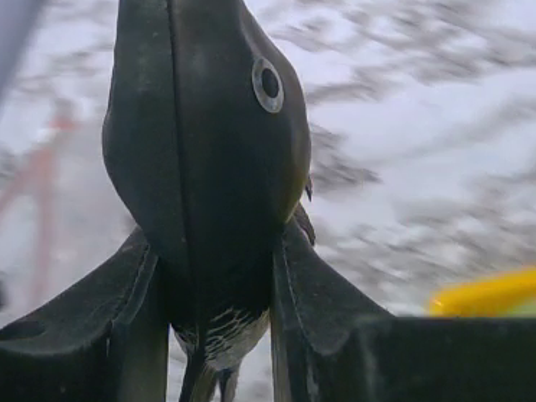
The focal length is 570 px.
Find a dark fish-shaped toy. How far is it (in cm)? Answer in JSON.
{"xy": [202, 115], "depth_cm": 9.4}
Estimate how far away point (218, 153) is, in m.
0.10
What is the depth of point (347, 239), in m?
0.48
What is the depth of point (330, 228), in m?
0.49
